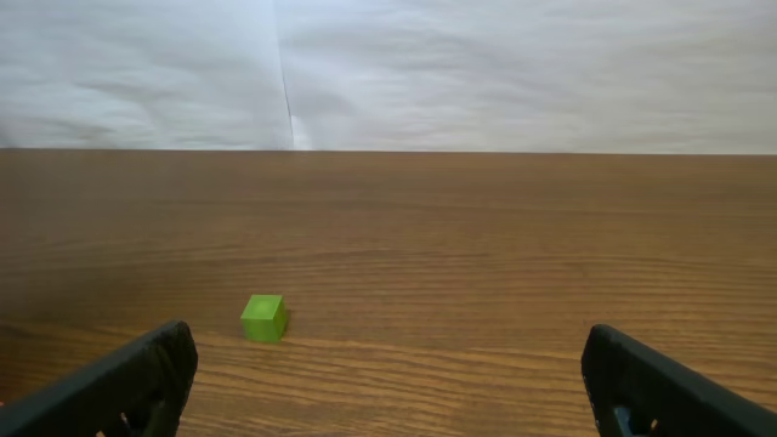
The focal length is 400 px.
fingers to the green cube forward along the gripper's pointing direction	16.3 cm.
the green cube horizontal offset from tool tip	Left by 10.0 cm.
